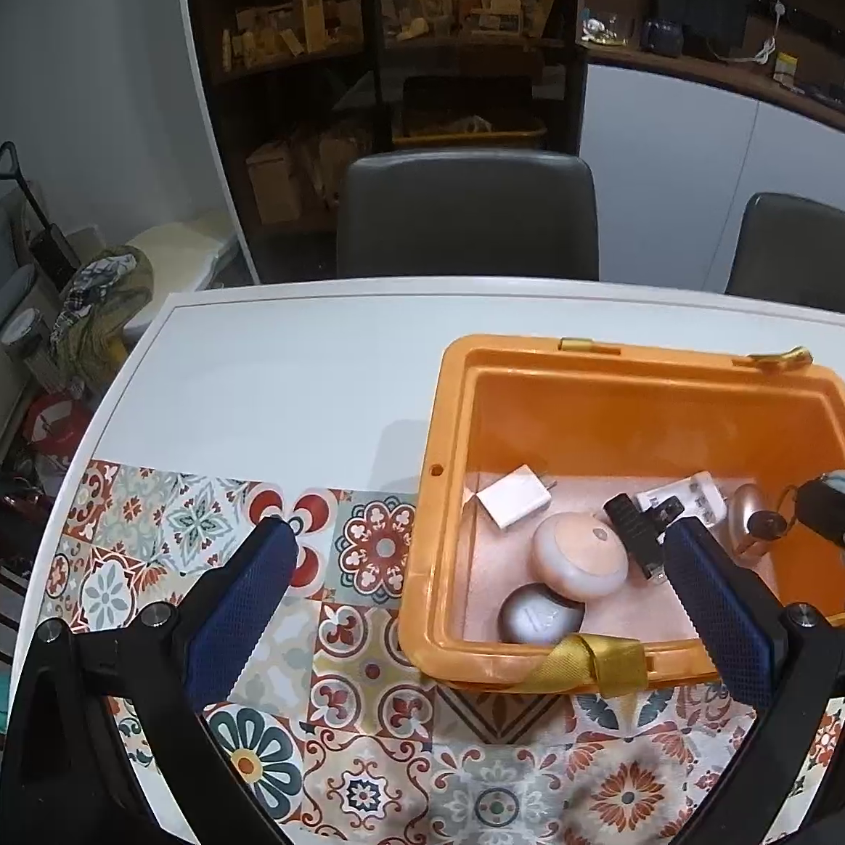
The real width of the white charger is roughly 48 mm.
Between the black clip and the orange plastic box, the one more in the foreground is the orange plastic box.
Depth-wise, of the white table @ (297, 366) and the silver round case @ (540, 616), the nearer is the silver round case.
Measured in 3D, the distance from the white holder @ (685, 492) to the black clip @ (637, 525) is 71 mm.
